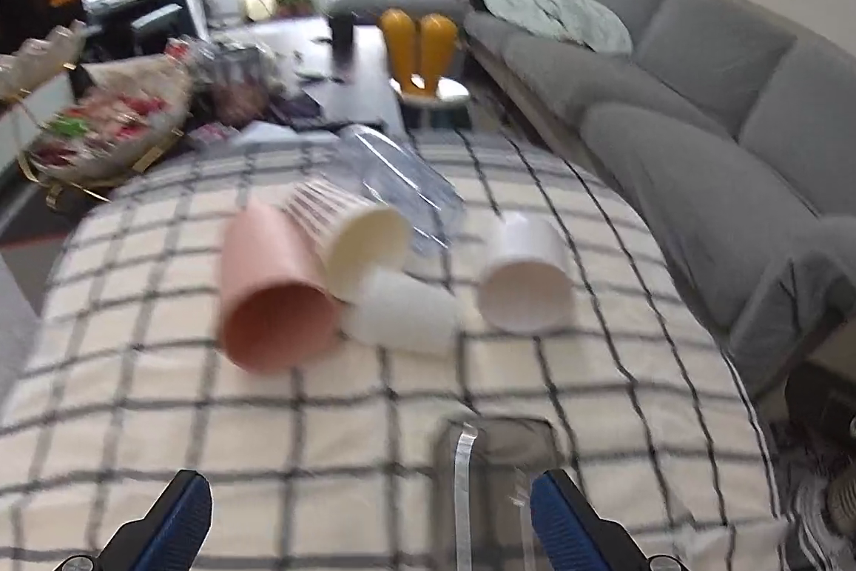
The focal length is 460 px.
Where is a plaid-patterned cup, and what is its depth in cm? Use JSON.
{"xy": [357, 236], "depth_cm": 29.0}
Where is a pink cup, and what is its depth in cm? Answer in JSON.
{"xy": [279, 313], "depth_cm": 29.1}
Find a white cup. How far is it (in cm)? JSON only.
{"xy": [525, 289], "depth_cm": 28.2}
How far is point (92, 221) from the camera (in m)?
0.403
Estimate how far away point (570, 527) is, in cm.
8.4
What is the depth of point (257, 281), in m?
0.240
